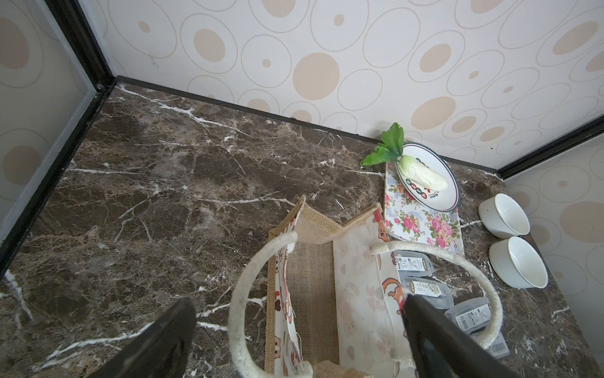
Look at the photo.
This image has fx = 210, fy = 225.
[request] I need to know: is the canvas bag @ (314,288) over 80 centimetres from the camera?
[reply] No.
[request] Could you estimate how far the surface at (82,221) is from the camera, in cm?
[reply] 31 centimetres.
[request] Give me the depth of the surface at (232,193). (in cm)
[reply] 40 centimetres.
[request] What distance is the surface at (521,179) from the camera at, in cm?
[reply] 72 centimetres.
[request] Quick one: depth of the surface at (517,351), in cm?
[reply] 44 centimetres.
